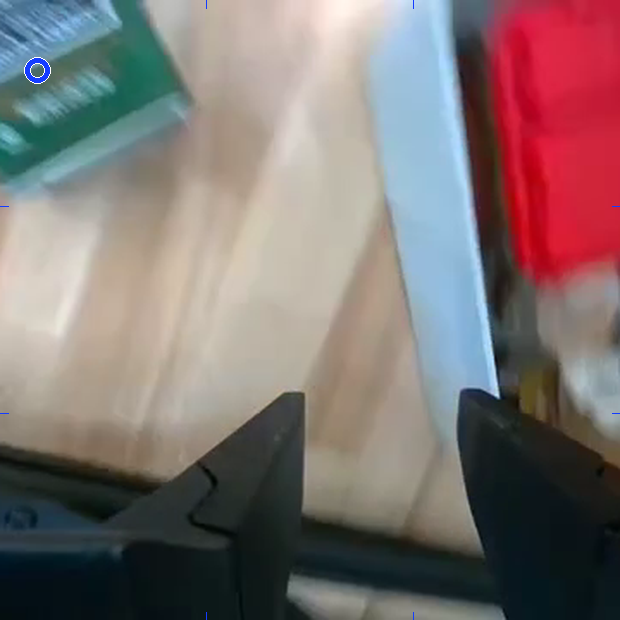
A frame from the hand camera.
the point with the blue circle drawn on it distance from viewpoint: 14.1 cm
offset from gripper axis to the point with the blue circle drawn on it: left by 8.6 cm / up by 6.6 cm
